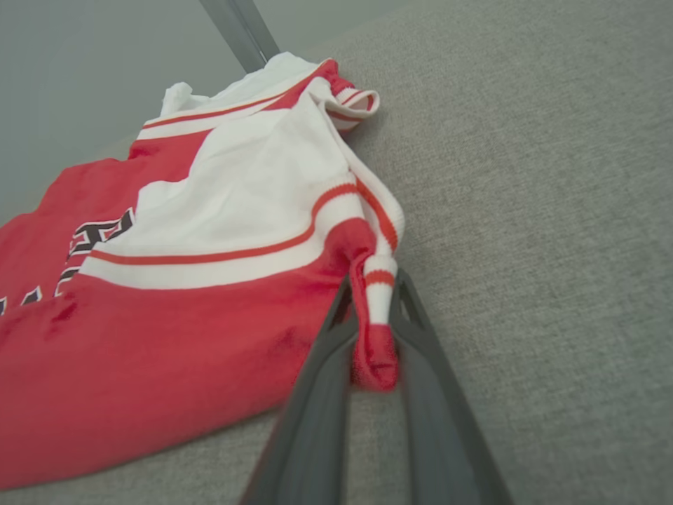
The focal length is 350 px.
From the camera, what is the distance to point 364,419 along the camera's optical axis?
10.1 centimetres

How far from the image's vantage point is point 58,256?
8.80 inches

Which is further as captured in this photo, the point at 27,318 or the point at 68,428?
the point at 27,318

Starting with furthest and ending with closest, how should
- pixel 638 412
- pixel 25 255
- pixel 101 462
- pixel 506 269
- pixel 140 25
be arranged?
pixel 140 25
pixel 25 255
pixel 101 462
pixel 506 269
pixel 638 412

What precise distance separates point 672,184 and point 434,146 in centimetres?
8.6

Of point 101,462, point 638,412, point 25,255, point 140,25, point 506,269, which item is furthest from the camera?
point 140,25

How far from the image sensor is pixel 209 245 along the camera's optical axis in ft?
0.486

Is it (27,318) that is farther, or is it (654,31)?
(27,318)

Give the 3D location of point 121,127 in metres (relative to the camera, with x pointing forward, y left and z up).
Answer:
(0.707, 0.426, 0.249)

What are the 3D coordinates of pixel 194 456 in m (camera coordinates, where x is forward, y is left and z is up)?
(0.117, 0.047, -0.068)

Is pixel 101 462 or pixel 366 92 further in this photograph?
pixel 366 92

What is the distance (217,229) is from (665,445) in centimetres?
15.7

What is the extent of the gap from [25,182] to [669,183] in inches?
42.58

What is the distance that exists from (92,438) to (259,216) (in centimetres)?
10.2

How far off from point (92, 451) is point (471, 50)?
0.254 m

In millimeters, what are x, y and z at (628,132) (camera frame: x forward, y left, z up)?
(116, -107, 44)

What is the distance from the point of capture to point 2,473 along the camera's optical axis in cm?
14.1

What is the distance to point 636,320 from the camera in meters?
0.086

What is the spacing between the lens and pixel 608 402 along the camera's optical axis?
0.262ft

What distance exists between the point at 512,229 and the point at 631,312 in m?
0.042

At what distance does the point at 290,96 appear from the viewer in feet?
0.690

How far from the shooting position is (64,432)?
0.134 meters

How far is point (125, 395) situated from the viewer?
131 millimetres
